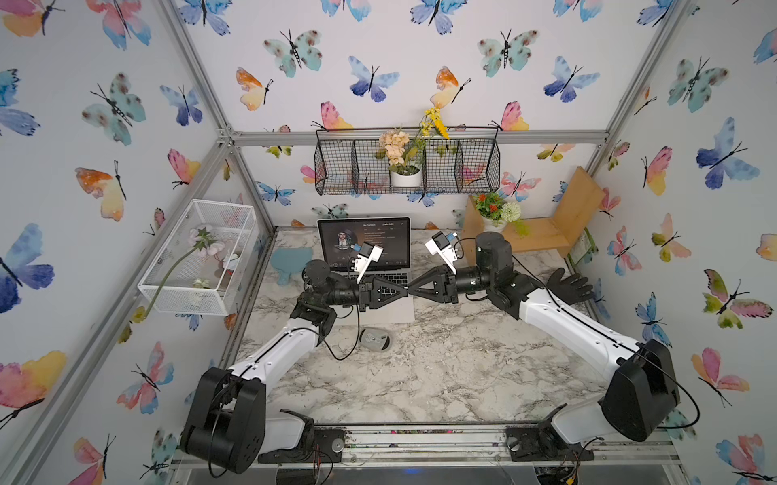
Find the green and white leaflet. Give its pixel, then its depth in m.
(584, 243), 1.120 m
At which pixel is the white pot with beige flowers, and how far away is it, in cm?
(405, 165), 91.0 cm
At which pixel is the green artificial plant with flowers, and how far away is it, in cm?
(491, 205), 97.4 cm
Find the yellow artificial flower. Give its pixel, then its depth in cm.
(432, 115), 82.7 cm
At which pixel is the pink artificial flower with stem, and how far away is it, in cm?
(202, 239), 73.4 cm
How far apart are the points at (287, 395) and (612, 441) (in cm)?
85.0
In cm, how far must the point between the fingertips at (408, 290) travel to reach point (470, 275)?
13.9
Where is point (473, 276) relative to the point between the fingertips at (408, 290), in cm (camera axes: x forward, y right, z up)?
-2.9, 13.7, 3.3
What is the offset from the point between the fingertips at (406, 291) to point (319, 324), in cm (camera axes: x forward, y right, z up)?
-8.0, -17.3, -5.6
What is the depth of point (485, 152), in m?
0.974
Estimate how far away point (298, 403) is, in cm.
82.3
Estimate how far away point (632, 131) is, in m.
0.912
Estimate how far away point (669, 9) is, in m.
0.723
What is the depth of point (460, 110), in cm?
91.2
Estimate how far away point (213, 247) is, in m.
0.754
